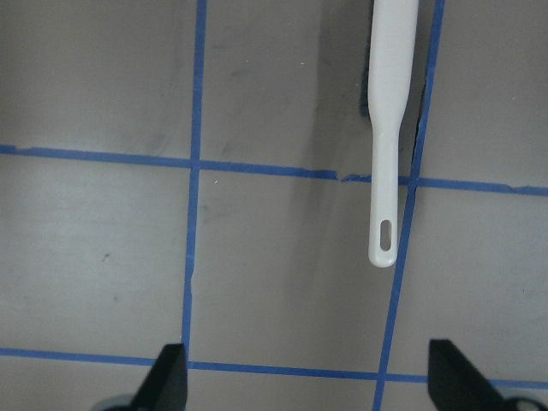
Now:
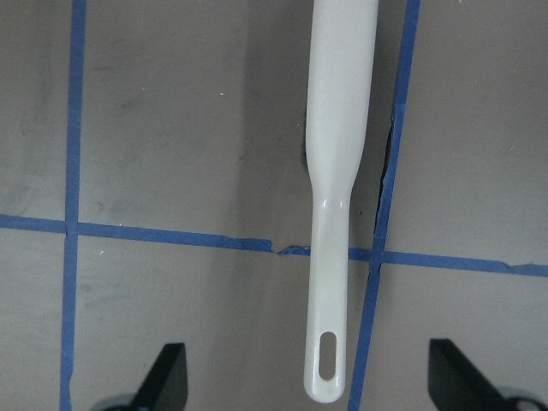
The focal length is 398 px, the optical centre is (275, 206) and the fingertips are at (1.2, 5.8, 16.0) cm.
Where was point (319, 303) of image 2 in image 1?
[380, 201]
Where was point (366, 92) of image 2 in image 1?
[411, 57]
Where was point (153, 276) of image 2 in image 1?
[252, 199]
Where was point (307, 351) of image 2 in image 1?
[371, 233]
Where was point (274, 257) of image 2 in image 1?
[338, 183]
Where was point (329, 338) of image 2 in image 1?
[386, 224]
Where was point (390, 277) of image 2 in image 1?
[423, 197]
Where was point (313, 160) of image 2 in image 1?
[374, 106]
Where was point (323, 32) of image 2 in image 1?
[381, 17]
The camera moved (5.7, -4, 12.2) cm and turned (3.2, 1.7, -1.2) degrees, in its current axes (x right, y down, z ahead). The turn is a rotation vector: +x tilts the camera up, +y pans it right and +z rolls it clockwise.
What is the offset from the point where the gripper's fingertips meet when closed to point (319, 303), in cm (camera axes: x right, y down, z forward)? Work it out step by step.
Same point in image 1: (380, 201)
Lens distortion: small
Without the rotation = (380, 201) rotated by (-3.2, -1.7, 1.2) degrees = (367, 225)
Disparity in y = 225 - 303 = -78 px
Pixels from centre = 225 - 206 = 19 px
Depth = (focal length * move down - pixels from centre * move ahead) / disparity = (398 * (-4) - 19 * 12.2) / (-78) = (-1592 - 231.8) / (-78) = -1823.8 / (-78) = 23.4 cm
Right of the camera = (x - centre x) * depth / focal length = (319 - 275) * 23.4 / 398 = 2.6 cm
Down from the camera = (y - centre y) * depth / focal length = (303 - 206) * 23.4 / 398 = 5.7 cm
Offset = (right, down, depth) - fingertips = (2.6, 5.7, 23.4) - (1.2, 5.8, 16.0) = (1.4, -0.1, 7.4) cm
Would the fingertips close on that exact spot? no
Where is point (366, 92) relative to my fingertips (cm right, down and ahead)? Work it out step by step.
Same point in image 1: (411, 57)
Lens distortion: small
Without the rotation = (411, 57) rotated by (-3.2, -1.7, 1.2) degrees = (398, 86)
Disparity in x = 398 - 366 = 32 px
Pixels from centre = 398 - 275 = 123 px
Depth = (focal length * move right - pixels from centre * move ahead) / disparity = (398 * 5.7 - 123 * 12.2) / 32 = (2268.6 - 1500.6) / 32 = 768 / 32 = 24.0 cm
Right of the camera = (x - centre x) * depth / focal length = (366 - 275) * 24.0 / 398 = 5.5 cm
Down from the camera = (y - centre y) * depth / focal length = (92 - 206) * 24.0 / 398 = -6.9 cm
Offset = (right, down, depth) - fingertips = (5.5, -6.9, 24.0) - (1.2, 5.8, 16.0) = (4.3, -12.7, 8.0) cm
Would the fingertips close on that exact spot? no
